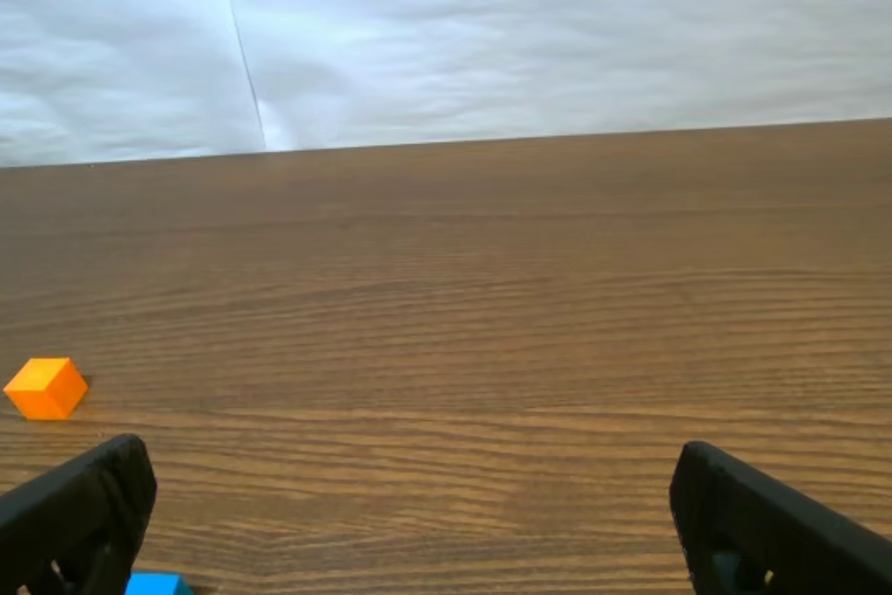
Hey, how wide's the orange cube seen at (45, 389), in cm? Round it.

4

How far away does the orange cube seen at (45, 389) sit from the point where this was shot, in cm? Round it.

31

